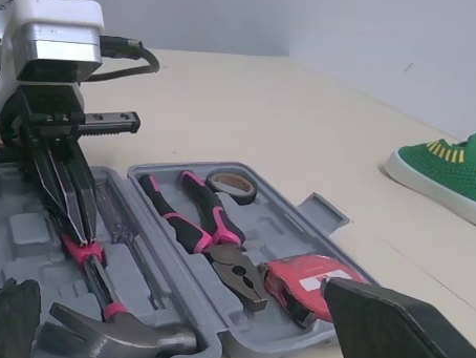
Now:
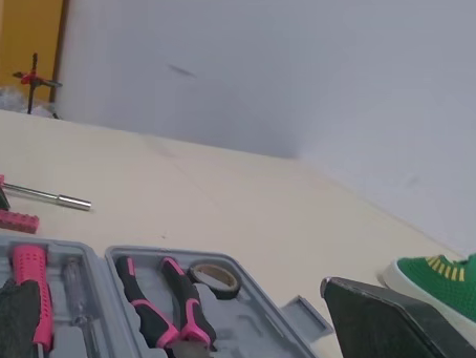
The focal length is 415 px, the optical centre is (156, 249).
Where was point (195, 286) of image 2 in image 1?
[217, 194]
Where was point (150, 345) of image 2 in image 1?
[189, 252]
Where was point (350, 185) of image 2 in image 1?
[344, 78]
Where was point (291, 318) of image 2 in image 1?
[309, 214]
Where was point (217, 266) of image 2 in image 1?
[232, 174]
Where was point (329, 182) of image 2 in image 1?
[323, 77]
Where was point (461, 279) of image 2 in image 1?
[461, 161]
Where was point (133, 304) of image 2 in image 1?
[165, 218]
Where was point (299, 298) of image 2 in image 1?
[314, 195]
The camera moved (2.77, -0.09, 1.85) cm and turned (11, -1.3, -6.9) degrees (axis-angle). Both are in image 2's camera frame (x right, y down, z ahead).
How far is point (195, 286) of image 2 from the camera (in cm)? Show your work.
Match in image 1: (217, 194)
Lens distortion: small
Without the rotation = (217, 194) rotated by (-11, 1.3, 6.9) degrees = (228, 282)
Parallax in x = 228 - 195 = 33 px
Pixels from centre = 228 - 156 = 72 px
Depth = (focal length × move right - pixels from centre × move ahead) / parallax = (415 × 2.77 - 72 × 1.85) / 33 = (1149.55 - 133.2) / 33 = 1016.35 / 33 = 30.8 cm
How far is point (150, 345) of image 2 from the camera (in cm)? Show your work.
Match in image 1: (189, 252)
Lens distortion: small
Without the rotation = (189, 252) rotated by (-11, 1.3, 6.9) degrees = (194, 337)
Parallax in x = 194 - 150 = 44 px
Pixels from centre = 194 - 156 = 38 px
Depth = (focal length × move right - pixels from centre × move ahead) / parallax = (415 × 2.77 - 38 × 1.85) / 44 = (1149.55 - 70.3) / 44 = 1079.25 / 44 = 24.5 cm
